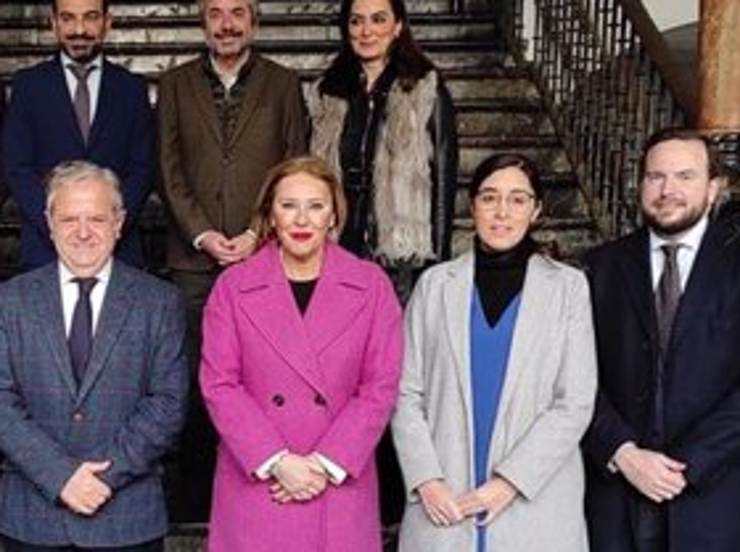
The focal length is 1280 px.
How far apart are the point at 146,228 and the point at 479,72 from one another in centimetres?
220

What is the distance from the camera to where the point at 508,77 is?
6.69 m

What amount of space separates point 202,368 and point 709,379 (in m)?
1.12

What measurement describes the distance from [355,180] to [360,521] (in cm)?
101

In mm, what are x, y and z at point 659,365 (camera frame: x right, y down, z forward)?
(638, 205, 2991)

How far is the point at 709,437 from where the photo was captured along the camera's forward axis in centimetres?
290

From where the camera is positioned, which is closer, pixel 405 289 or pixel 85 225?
pixel 85 225

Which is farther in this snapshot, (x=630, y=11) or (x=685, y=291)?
(x=630, y=11)

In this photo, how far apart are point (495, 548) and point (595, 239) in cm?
290

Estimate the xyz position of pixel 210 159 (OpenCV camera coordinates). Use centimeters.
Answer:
(-46, -33, 366)

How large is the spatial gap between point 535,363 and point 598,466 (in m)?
0.34

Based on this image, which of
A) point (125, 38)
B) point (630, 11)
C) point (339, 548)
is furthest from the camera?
point (125, 38)

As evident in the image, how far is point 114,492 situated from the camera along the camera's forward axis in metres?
2.91

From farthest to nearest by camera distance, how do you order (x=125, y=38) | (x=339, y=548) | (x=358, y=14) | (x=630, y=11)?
(x=125, y=38) → (x=630, y=11) → (x=358, y=14) → (x=339, y=548)

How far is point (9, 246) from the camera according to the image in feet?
17.3

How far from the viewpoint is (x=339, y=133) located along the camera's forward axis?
350cm

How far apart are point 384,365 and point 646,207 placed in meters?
0.69

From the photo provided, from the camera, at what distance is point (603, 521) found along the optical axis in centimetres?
304

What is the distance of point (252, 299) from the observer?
2876 mm

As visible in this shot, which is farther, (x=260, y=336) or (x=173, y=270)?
(x=173, y=270)

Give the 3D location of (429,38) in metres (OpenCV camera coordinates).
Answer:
(0.30, -1.28, 7.14)

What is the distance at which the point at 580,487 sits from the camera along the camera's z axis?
2928mm

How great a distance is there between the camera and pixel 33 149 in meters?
3.69
